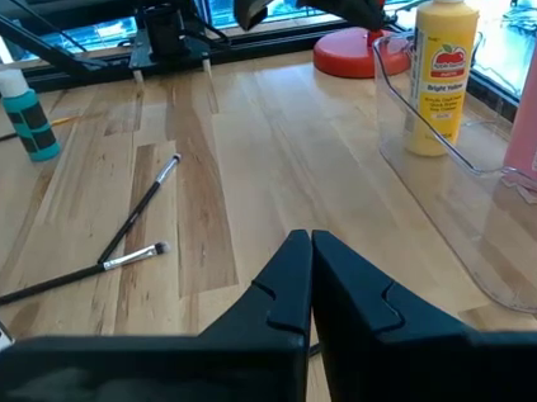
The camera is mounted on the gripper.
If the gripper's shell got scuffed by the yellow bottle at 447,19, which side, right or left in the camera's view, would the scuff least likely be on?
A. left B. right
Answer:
A. left
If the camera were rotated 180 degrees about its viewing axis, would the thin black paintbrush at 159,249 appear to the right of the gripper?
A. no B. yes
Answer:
B. yes
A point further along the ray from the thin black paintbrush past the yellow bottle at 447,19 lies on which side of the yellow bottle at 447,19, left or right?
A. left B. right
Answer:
B. right
